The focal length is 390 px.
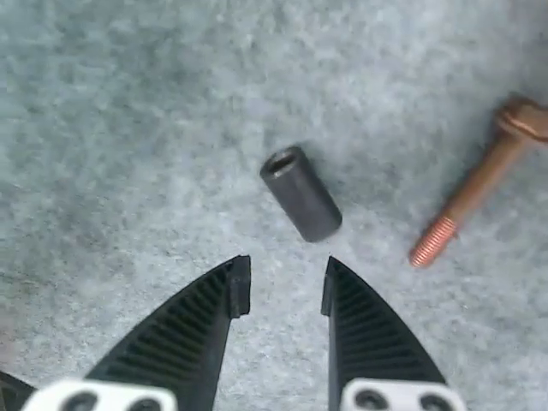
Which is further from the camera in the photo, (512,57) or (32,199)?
(32,199)

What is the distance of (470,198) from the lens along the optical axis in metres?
0.14

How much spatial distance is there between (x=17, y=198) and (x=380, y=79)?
5.96 inches

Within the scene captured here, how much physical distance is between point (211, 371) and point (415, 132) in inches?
4.12

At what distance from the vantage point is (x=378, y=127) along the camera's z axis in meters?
0.14

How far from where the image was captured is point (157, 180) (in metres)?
0.15

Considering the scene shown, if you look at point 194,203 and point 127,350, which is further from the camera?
point 194,203

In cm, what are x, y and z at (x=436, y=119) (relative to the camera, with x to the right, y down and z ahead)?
(5.5, -3.1, 13.8)

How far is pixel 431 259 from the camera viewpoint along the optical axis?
165mm

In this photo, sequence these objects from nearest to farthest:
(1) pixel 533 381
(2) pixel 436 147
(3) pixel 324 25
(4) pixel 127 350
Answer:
(4) pixel 127 350, (3) pixel 324 25, (2) pixel 436 147, (1) pixel 533 381

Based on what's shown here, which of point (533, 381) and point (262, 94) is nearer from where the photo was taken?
point (262, 94)

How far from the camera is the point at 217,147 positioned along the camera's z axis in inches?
5.75

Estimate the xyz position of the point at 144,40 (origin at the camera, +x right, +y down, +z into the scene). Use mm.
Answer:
(-45, -54, 127)

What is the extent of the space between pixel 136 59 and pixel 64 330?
0.495ft

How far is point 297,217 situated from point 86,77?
0.09 meters

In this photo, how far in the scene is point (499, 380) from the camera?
0.21 meters

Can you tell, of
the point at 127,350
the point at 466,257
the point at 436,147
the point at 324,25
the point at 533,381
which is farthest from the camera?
the point at 533,381

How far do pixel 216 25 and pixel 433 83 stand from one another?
0.245 ft

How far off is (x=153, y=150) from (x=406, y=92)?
0.310 ft

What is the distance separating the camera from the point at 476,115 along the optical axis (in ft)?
0.45

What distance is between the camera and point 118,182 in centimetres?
15.6

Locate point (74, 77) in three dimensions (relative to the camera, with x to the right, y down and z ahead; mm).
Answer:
(-72, -44, 134)

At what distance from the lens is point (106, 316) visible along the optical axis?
0.647 ft
